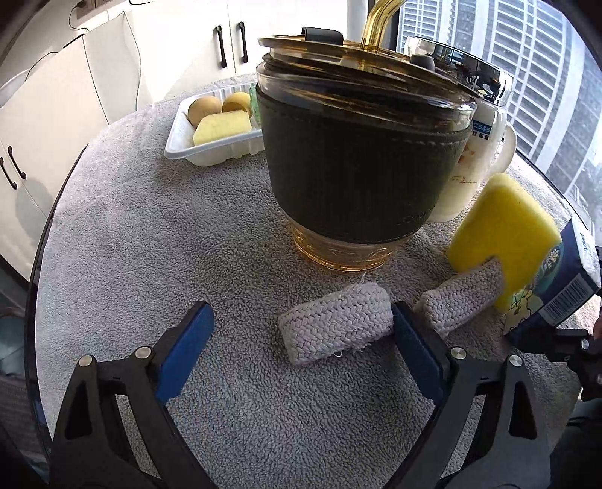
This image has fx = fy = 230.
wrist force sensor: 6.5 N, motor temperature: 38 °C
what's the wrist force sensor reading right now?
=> 6.5 N
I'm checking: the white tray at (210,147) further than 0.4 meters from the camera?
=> no
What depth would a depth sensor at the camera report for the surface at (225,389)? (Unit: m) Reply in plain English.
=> Close to 0.091 meters.
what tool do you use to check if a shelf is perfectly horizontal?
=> a spirit level
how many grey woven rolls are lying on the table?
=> two
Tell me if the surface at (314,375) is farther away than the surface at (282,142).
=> yes
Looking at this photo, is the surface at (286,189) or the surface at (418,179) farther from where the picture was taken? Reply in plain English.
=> The more distant is the surface at (286,189).
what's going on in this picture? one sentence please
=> a gripper with blue finger pads is open over a table covered in grey cloth, with a lidded amber glass pot in a dark sleeve, a white tray of food-like items, a yellow sponge-like block and some grey woven pieces around it.
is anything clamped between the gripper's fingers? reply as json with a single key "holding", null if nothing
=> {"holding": null}
